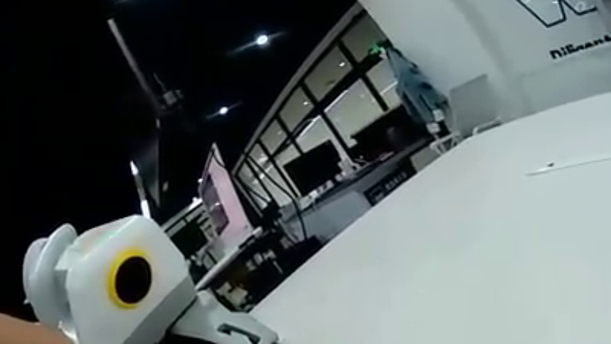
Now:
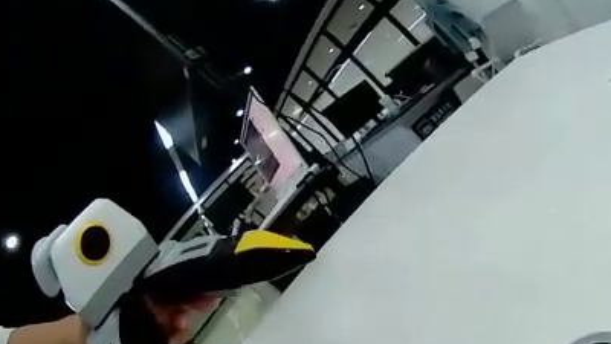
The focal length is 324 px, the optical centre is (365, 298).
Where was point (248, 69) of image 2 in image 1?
[224, 110]
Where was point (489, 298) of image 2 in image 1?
out of view
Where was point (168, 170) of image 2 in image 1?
[132, 198]
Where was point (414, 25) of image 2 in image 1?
[386, 90]
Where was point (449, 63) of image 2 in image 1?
[412, 132]
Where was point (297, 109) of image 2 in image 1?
[263, 157]
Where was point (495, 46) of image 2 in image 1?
[458, 120]
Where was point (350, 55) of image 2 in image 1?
[322, 112]
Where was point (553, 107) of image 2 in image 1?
[469, 200]
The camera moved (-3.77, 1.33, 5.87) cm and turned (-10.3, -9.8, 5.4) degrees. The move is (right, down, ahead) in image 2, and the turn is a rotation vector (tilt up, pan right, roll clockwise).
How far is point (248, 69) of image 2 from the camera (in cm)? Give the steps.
Same point in image 1: (224, 110)
Lens distortion: too large to triangulate
Depth ≈ 309.6 cm
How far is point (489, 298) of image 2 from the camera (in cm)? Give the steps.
Same point in image 1: out of view, so can't triangulate
Depth ≈ 18.1 cm
